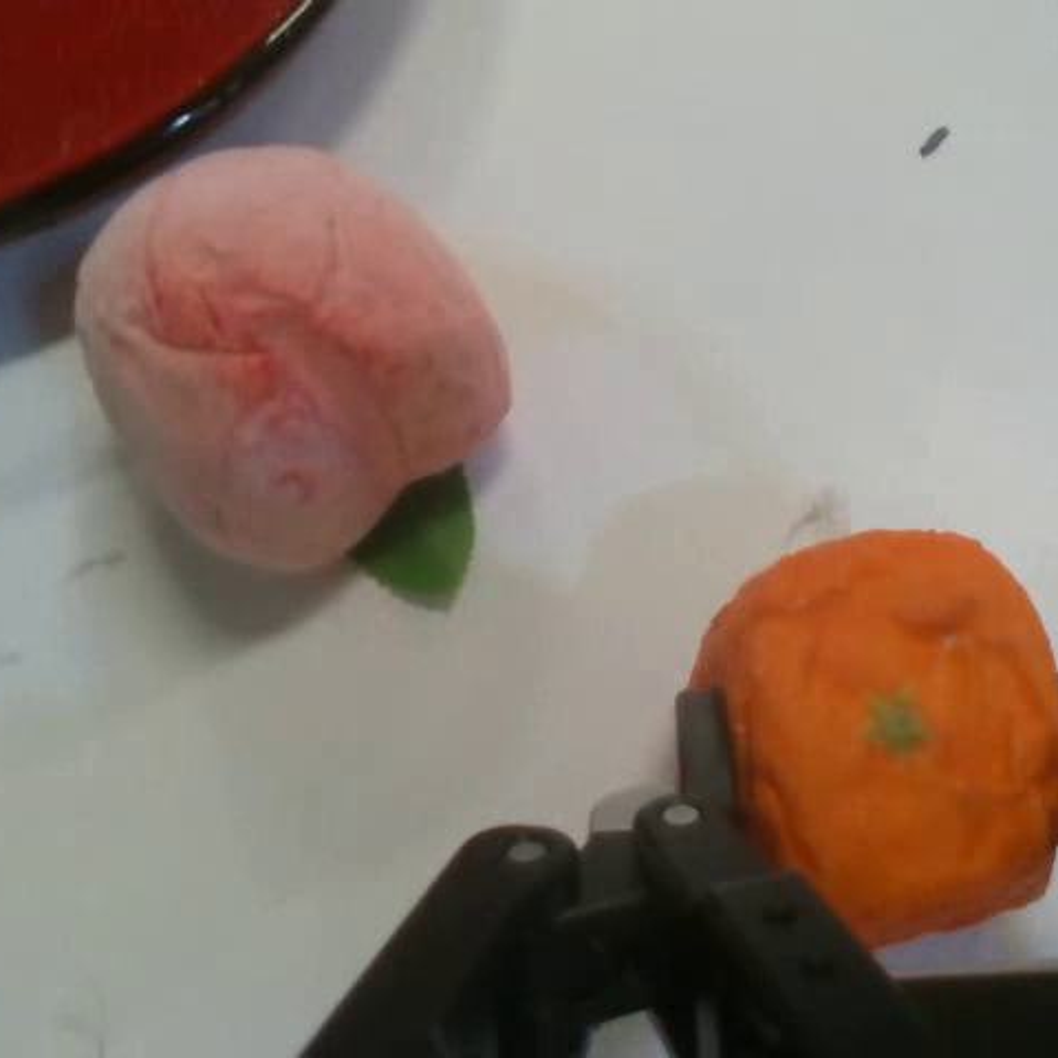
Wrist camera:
Could you tell me the width of the pink peach at 278,349 (cm)? Roughly is fine. Say it as you would aloud. Answer: Six centimetres.
So how far away from us is the orange toy fruit at 891,726 in this picture (cm)? Roughly is fine. Say it as you would aloud. Answer: Sixteen centimetres.
Do you think the empty red plate at 67,87 or the pink peach at 278,349 is closer to the camera? Answer: The pink peach.
